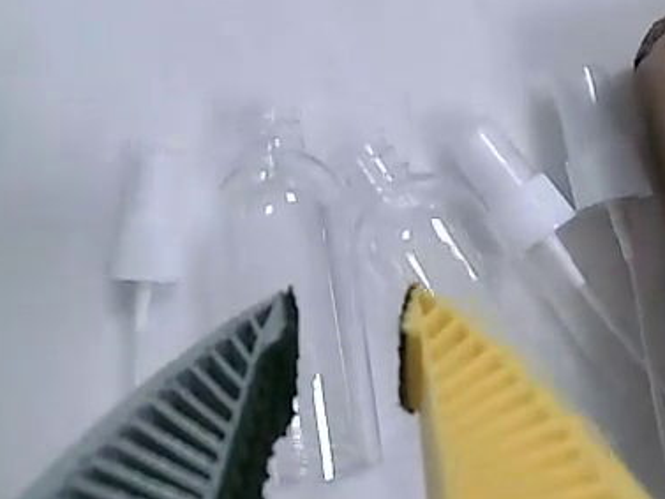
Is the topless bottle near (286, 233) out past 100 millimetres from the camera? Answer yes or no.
Yes
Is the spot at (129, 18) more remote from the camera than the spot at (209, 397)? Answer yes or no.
Yes
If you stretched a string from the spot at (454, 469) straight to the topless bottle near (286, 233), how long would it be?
174 millimetres
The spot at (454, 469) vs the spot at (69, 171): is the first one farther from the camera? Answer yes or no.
No
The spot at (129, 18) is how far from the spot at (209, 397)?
204 millimetres
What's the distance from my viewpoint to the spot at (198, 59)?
271 millimetres
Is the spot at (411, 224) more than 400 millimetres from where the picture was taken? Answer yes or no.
No
